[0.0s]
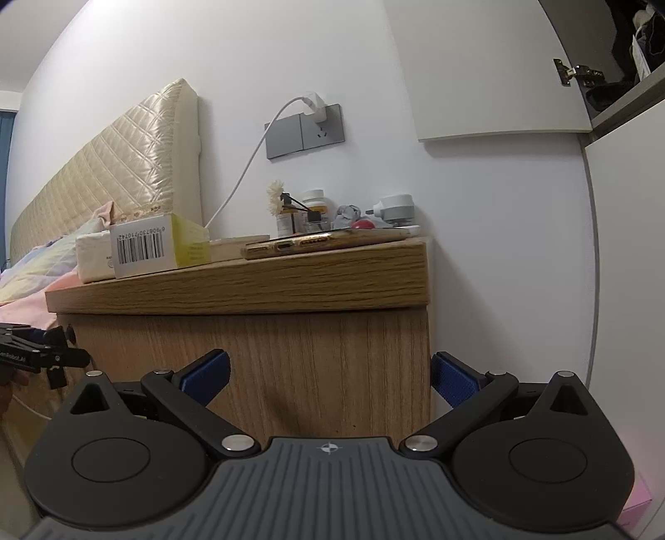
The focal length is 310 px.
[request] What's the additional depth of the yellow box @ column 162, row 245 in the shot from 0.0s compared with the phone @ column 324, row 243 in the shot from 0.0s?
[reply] 4.5 cm
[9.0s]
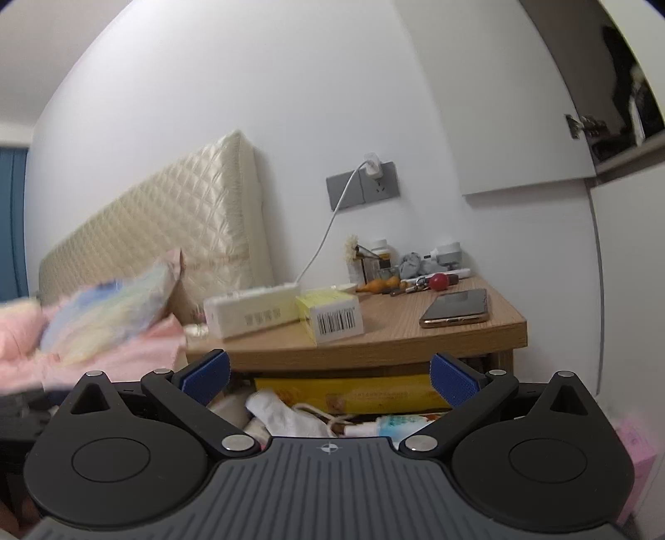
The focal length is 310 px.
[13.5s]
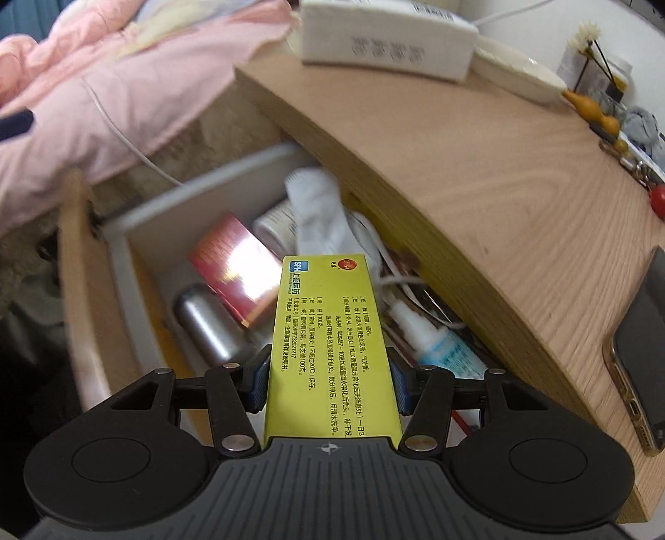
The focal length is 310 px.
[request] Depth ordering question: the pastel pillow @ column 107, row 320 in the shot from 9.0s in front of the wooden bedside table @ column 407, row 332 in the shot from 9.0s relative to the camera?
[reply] Nope
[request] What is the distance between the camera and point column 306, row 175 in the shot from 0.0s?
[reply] 61.0 cm
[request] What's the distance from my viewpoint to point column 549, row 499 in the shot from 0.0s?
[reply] 3.2 cm
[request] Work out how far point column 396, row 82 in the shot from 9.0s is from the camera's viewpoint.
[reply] 66.3 cm
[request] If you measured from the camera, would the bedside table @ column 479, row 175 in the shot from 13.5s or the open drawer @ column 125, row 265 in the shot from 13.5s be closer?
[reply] The bedside table
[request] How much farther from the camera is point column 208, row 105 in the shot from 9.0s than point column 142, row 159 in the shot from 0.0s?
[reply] 25.8 cm
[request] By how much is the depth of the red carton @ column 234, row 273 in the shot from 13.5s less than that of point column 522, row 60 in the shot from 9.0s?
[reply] 27.4 cm
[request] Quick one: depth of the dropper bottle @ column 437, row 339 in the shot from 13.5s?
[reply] 21.6 cm
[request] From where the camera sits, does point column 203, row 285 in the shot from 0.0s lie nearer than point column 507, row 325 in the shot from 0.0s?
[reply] Yep
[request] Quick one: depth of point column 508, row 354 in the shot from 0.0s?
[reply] 52.1 cm
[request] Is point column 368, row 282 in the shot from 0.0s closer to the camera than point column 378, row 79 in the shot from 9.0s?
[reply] Yep
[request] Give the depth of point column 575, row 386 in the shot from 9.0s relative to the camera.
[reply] 6.7 cm
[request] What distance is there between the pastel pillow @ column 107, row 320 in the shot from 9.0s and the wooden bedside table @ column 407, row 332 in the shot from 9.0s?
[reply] 65.1 cm
